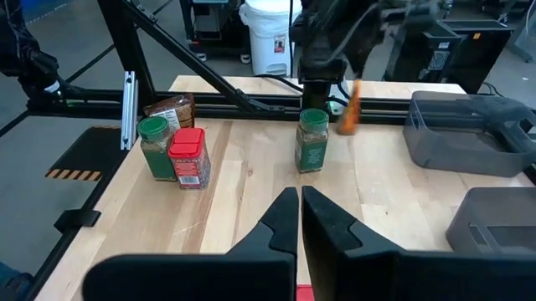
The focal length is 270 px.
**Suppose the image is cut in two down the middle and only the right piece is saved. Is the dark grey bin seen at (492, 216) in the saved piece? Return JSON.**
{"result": "yes"}

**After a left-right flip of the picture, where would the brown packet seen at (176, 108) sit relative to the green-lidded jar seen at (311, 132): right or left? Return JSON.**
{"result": "right"}

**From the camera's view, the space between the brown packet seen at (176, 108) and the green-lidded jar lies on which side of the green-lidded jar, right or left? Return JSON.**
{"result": "left"}

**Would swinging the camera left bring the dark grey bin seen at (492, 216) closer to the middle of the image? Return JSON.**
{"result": "no"}

